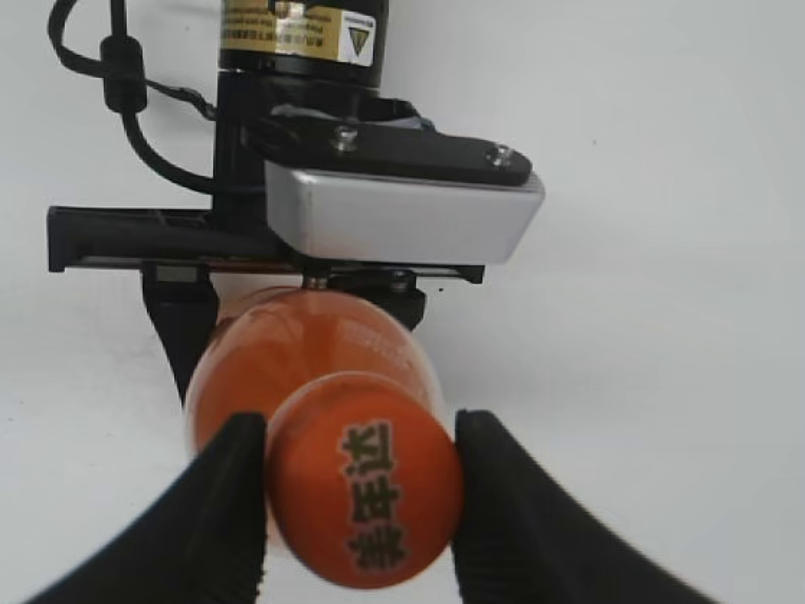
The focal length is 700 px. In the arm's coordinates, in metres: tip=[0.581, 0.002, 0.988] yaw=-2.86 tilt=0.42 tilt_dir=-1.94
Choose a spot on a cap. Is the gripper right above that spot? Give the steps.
Cap: pixel (363, 498)
Going straight down, the gripper lands at: (363, 472)
Offset right in the picture ≈ -0.005 m
Offset up in the picture ≈ 0.003 m
Picture right, in the arm's axes = (cos(yaw), sin(yaw)) = (cos(-2.86), sin(-2.86)) = (-0.961, -0.278)
Picture up, in the arm's axes = (-sin(yaw), cos(yaw)) = (0.278, -0.961)
Move = offset right × picture right + offset up × picture up = -0.005 × (-0.961, -0.278) + 0.003 × (0.278, -0.961) = (0.006, -0.001) m
Goal = tip + move = (0.581, 0.002) + (0.006, -0.001) = (0.587, 0.001) m
Distance to move = √(0.006² + (-0.001)²) = 0.006 m
Lined up (within 0.02 m)? 0.006 < 0.02, so yes
